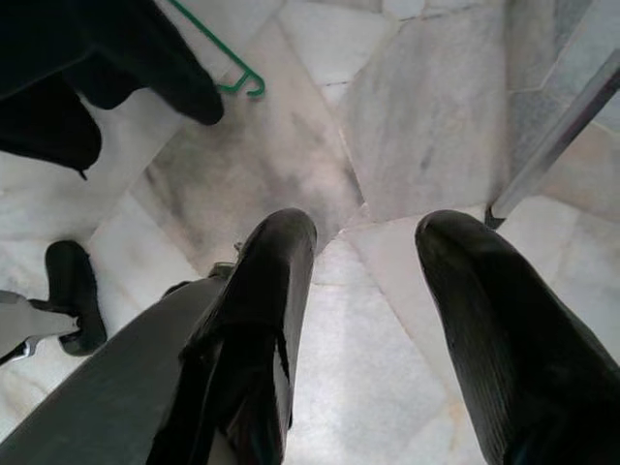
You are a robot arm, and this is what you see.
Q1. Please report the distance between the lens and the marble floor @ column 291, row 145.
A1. Roughly 640 millimetres.

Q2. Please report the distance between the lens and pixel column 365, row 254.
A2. Roughly 649 millimetres.

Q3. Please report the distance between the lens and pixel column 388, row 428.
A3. Roughly 672 millimetres.

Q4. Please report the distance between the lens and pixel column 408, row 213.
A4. Roughly 643 millimetres.

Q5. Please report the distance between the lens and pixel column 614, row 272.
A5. Roughly 648 millimetres.

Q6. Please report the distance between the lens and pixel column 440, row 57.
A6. Roughly 626 millimetres.

